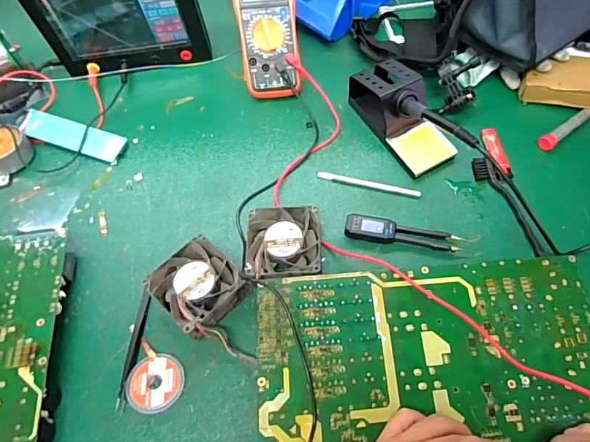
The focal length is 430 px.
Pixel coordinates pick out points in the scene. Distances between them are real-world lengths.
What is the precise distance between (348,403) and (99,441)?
9.36 inches

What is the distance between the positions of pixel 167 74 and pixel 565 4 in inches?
22.54

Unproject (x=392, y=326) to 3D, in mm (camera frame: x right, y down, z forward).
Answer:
(98, 104, 416)

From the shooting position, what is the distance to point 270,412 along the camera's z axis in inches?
15.44

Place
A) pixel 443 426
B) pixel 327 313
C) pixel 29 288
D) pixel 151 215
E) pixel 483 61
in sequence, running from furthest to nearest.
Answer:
pixel 483 61, pixel 151 215, pixel 29 288, pixel 327 313, pixel 443 426

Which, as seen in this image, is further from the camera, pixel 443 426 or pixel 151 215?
pixel 151 215

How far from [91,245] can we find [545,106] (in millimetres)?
632

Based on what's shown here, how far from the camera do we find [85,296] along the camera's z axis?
506 mm

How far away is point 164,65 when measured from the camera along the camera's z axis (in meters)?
0.676

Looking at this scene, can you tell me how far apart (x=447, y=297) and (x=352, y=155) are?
0.236 meters

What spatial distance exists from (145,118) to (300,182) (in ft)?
0.810

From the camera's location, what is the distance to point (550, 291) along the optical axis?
42.0cm

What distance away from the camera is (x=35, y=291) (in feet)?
1.561

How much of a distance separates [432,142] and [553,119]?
18.4 centimetres

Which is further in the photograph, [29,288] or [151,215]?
[151,215]

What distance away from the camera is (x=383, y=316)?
1.381 feet

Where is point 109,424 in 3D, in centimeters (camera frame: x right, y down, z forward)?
(-17.5, 19.5, 43.5)

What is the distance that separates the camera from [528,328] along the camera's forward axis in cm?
40.4

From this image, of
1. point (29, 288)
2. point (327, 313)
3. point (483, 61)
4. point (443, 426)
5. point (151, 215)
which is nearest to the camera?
point (443, 426)

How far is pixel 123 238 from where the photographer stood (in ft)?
1.761

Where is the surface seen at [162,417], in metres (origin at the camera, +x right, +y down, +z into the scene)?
(-0.126, 0.191, 0.434)

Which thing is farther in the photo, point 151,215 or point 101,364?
point 151,215

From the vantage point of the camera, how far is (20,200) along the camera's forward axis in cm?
57.8
